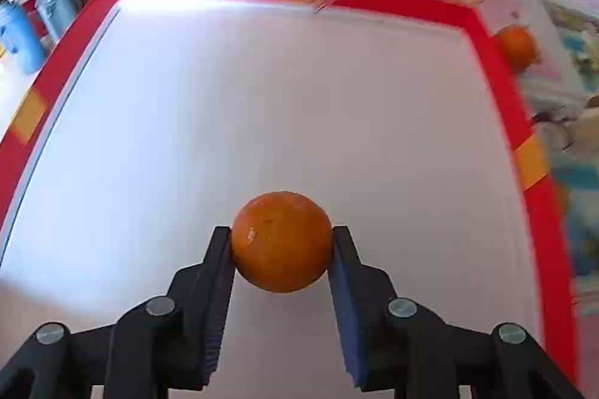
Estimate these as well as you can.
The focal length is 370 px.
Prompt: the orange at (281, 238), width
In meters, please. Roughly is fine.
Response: The width across the orange at (281, 238) works out to 0.03 m.

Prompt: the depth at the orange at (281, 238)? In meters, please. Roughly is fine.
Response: The estimated depth of the orange at (281, 238) from the camera is 0.10 m.

